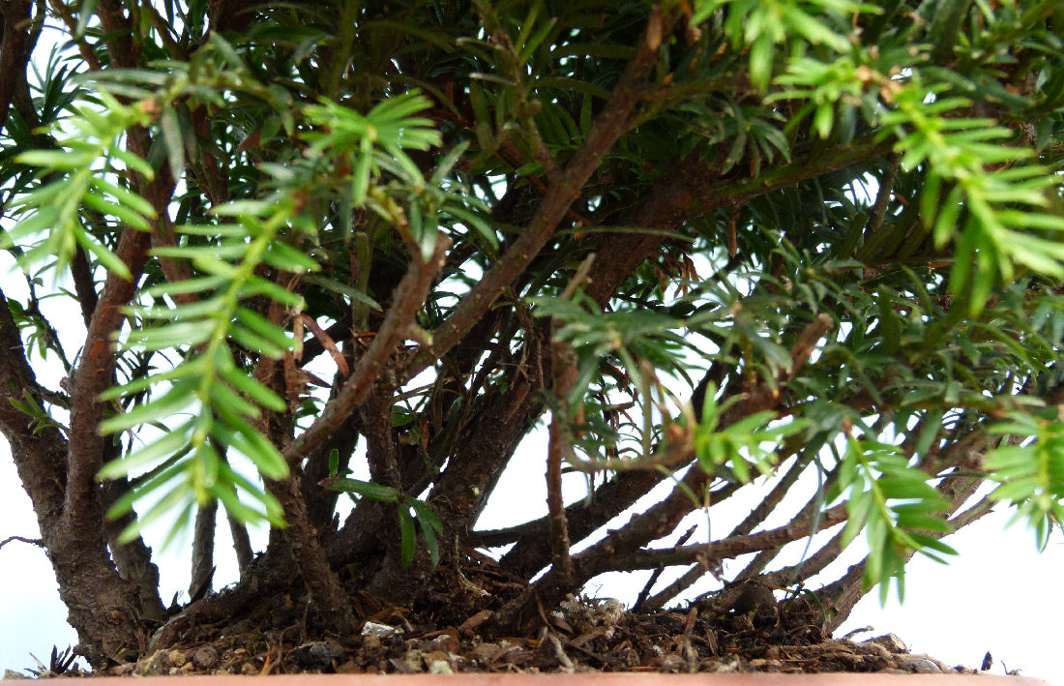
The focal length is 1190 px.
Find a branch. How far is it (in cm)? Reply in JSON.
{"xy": [552, 199], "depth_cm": 33.0}
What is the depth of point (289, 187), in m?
0.276
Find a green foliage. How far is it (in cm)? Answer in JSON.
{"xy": [403, 508], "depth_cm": 39.7}
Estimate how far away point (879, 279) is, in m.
0.402
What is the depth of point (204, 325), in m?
0.264
